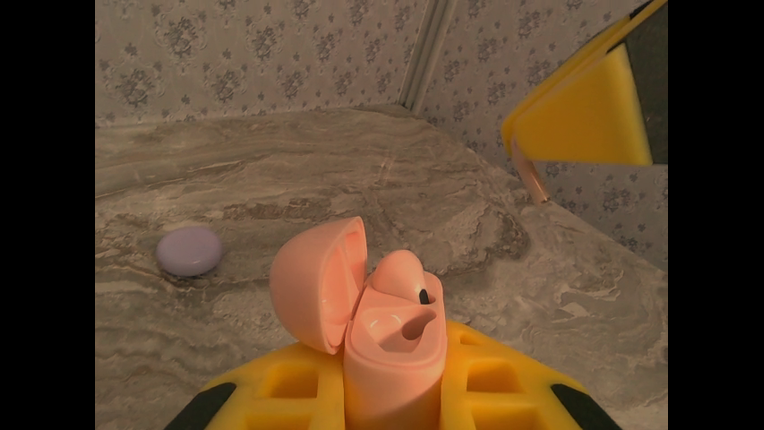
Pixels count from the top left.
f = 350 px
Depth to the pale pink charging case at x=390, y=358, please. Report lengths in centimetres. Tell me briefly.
5.8 cm, roughly.
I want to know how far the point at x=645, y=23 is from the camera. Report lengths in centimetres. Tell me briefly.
Looks like 8.7 cm.
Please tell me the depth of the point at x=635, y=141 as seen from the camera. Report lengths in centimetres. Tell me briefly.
About 9.1 cm from the camera.
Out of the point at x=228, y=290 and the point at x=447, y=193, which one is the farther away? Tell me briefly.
The point at x=447, y=193, by depth.
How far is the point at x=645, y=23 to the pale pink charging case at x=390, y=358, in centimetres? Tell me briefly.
Approximately 10.0 cm.
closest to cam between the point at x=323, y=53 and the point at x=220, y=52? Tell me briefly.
The point at x=220, y=52.
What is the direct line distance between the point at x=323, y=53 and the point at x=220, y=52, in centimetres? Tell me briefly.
Close to 17.9 cm.
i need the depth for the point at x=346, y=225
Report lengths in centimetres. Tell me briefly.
7.4 cm.
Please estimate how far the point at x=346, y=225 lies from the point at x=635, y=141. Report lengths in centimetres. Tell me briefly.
They're about 7.9 cm apart.
